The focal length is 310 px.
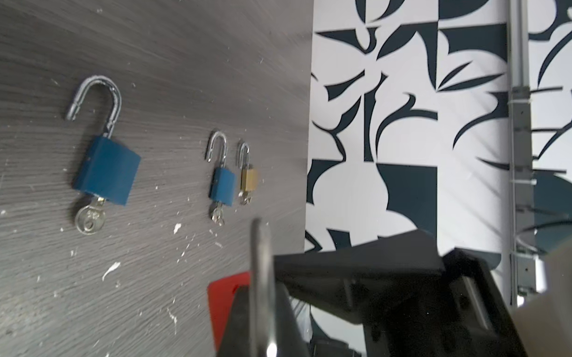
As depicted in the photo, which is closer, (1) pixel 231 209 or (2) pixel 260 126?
(1) pixel 231 209

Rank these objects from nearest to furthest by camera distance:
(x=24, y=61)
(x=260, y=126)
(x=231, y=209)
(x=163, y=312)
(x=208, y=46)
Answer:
(x=24, y=61) < (x=163, y=312) < (x=208, y=46) < (x=231, y=209) < (x=260, y=126)

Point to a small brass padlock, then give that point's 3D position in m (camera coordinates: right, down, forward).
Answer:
(247, 179), at (-0.053, -0.002, 0.431)

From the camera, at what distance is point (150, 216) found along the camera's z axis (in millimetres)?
260

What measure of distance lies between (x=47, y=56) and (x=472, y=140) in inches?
31.72

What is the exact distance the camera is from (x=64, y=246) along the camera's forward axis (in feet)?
0.619

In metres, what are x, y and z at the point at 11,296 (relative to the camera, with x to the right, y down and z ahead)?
(-0.145, 0.058, 0.163)

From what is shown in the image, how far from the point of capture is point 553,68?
691 millimetres

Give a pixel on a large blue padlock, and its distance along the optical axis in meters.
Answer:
[109, 169], 0.197 meters

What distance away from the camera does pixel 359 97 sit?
807 mm

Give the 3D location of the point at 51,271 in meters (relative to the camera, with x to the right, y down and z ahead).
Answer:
(-0.139, 0.051, 0.182)

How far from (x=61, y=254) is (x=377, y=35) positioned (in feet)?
2.638

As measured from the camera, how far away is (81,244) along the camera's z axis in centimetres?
20.0

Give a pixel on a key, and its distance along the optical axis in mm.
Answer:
[88, 219], 194 mm

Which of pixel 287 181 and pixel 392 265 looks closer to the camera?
pixel 392 265

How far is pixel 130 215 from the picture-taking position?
239 mm

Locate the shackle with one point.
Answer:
(261, 271)

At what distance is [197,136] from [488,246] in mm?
703

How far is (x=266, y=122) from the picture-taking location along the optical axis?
1.654 ft

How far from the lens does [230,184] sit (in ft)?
1.206

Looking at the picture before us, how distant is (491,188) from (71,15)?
82.1 cm
